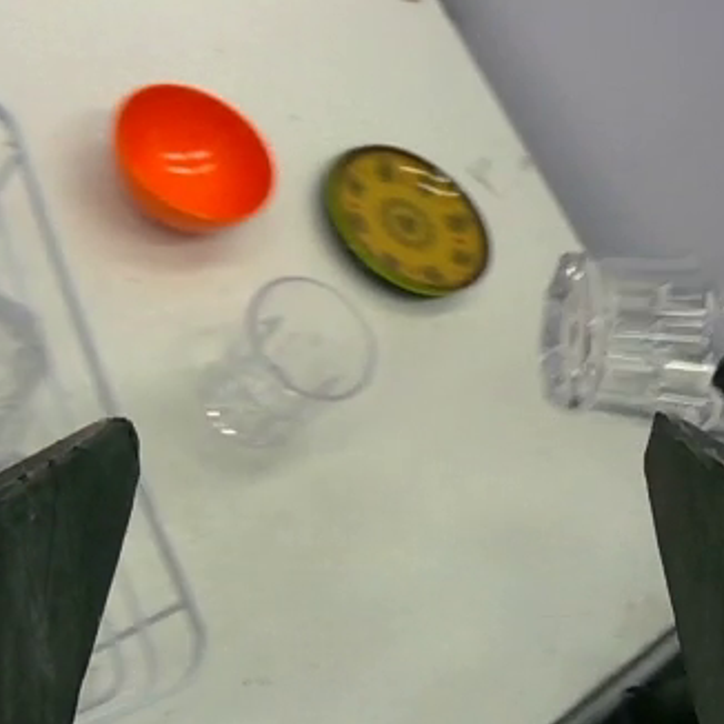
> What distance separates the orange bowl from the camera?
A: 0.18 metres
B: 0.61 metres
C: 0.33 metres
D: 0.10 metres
B: 0.61 metres
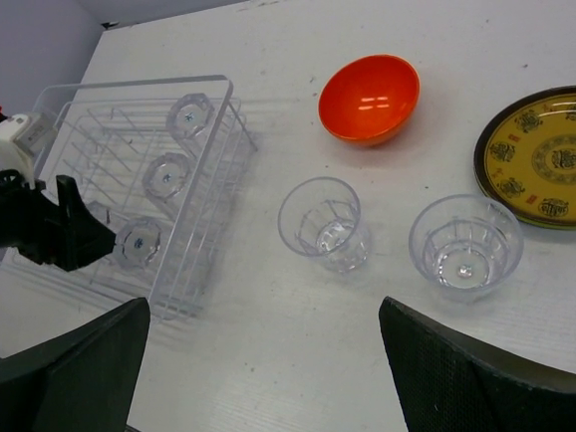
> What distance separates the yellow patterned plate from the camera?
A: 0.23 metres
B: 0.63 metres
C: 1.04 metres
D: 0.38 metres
D: 0.38 metres
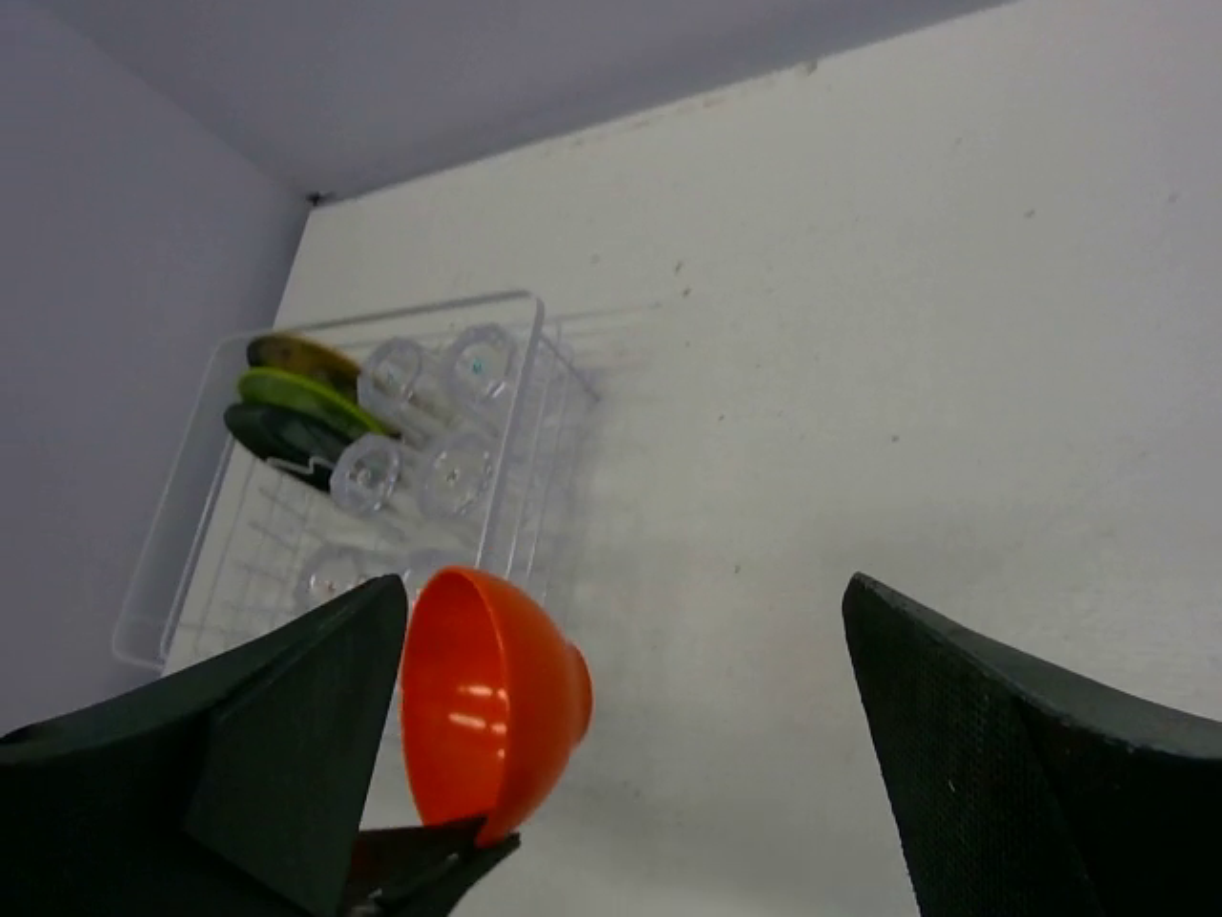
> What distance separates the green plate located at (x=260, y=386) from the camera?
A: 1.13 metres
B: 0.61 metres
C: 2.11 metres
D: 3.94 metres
B: 0.61 metres
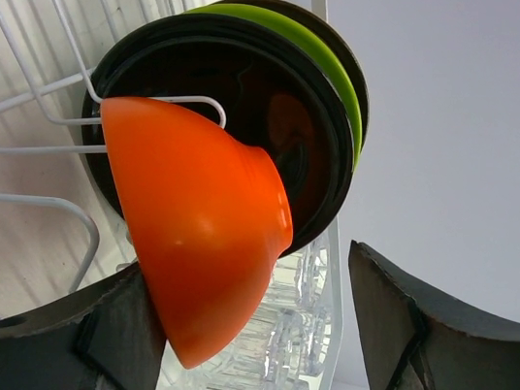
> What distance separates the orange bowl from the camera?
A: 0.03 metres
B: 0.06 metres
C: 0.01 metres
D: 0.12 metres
D: 0.12 metres
